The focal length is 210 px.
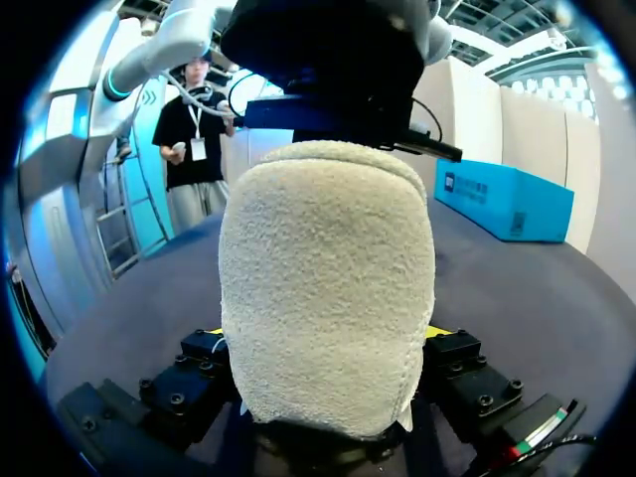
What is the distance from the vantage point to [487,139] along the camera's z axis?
1.32 m

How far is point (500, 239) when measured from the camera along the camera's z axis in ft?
1.00

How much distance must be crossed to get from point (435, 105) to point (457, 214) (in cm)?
141.4

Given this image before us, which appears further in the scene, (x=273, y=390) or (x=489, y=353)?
(x=489, y=353)

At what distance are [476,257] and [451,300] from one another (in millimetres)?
125

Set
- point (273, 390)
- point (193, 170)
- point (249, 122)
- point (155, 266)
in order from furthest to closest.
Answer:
point (193, 170) > point (155, 266) > point (249, 122) > point (273, 390)

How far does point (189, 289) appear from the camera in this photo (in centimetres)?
19.2

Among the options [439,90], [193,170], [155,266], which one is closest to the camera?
[155,266]

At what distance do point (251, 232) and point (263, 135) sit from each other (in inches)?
75.52

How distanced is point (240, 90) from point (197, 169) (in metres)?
1.09

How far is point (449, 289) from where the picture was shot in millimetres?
193

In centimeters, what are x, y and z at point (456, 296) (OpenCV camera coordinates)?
(12.7, 5.3, 18.1)

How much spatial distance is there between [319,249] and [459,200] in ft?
1.76

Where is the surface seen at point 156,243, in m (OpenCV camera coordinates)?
(-1.566, -0.006, 1.388)

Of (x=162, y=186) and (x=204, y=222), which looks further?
(x=162, y=186)

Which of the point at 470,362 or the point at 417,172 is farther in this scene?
the point at 417,172

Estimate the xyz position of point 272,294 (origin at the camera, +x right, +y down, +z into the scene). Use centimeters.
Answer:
(-1.6, 1.3, 5.3)

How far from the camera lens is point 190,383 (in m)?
0.05

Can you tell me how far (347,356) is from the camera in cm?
5.0

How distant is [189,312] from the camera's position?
158mm

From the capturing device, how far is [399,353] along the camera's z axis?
0.173ft

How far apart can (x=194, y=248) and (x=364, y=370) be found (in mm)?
333

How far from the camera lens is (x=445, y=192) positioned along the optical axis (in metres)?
0.53
